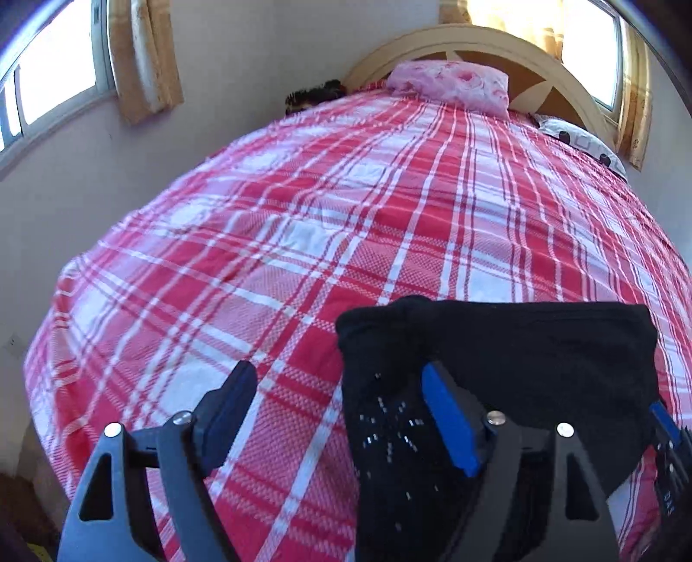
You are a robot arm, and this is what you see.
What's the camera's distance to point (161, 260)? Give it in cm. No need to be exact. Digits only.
22
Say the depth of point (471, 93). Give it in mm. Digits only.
743
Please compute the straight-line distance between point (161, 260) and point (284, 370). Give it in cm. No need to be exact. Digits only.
17
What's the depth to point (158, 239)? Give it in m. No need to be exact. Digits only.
0.24
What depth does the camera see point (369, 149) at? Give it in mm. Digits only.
381
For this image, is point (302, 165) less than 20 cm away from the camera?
no
